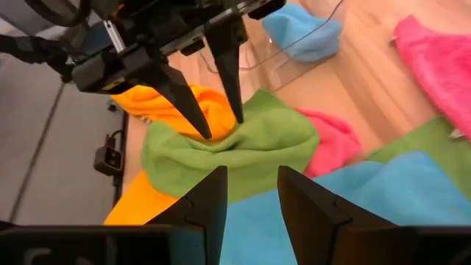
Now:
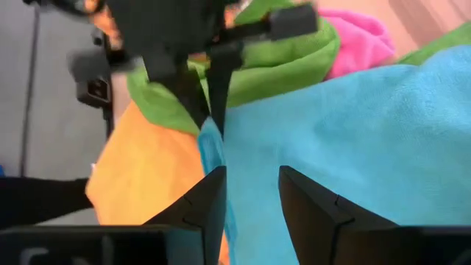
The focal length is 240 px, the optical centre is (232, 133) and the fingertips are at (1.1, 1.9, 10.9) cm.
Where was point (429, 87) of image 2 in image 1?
[395, 182]
